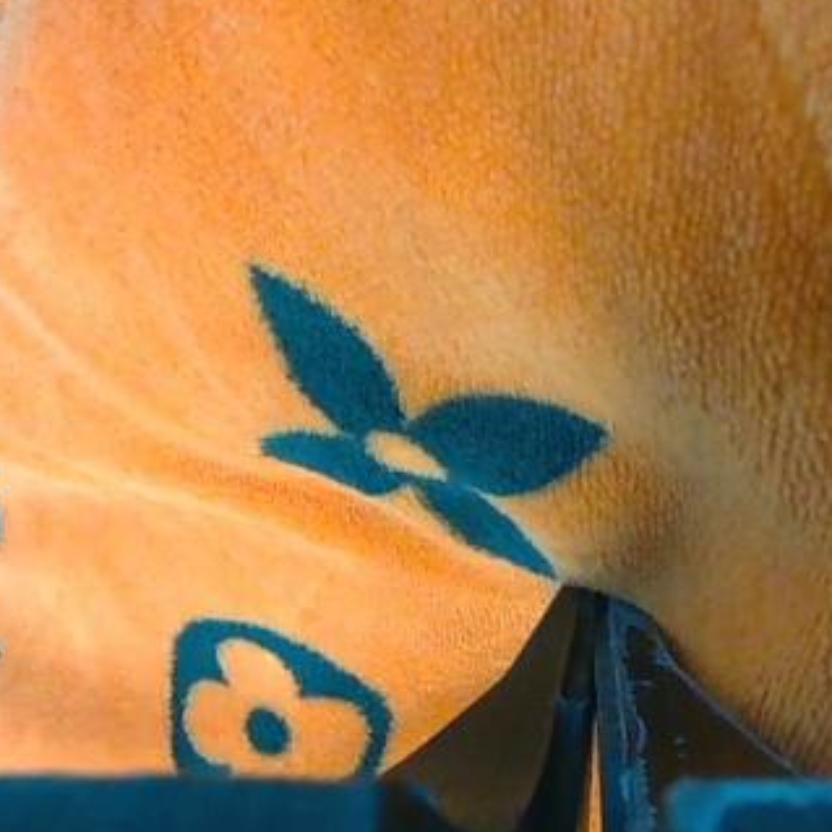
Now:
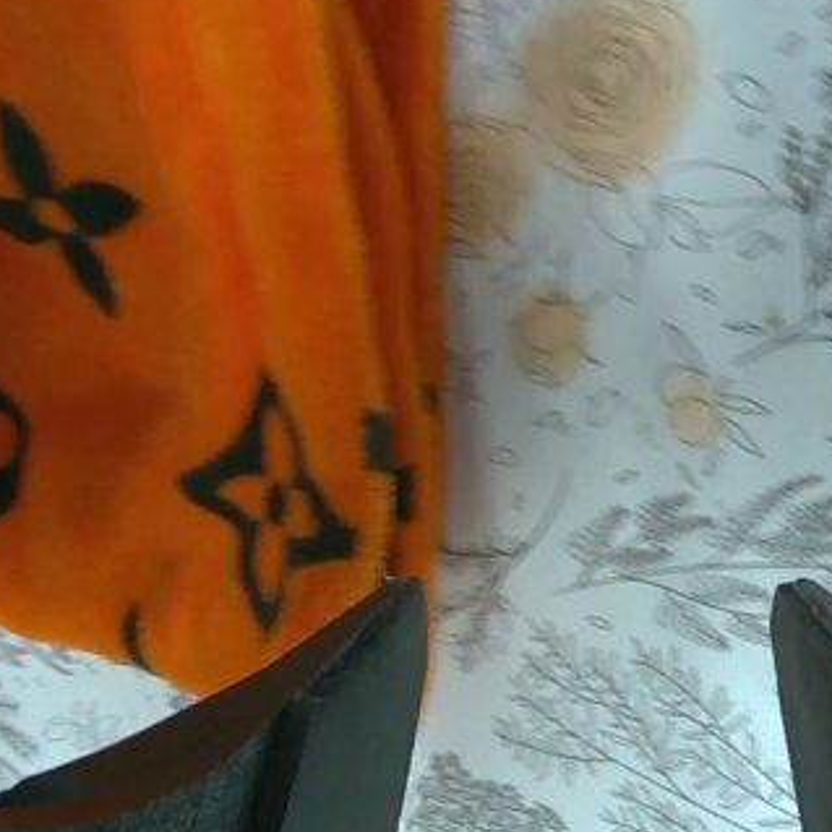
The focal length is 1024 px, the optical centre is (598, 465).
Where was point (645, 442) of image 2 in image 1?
hidden
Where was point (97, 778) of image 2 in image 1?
on the gripper
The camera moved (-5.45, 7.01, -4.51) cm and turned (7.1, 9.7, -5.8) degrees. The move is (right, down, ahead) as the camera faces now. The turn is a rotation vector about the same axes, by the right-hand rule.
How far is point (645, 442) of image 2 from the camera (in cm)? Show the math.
In image 1: hidden, so can't triangulate
Depth by eye ≈ 21.9 cm
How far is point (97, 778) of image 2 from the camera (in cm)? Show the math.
In image 1: it moves with the camera, so can't triangulate
Depth by eye ≈ 8.0 cm
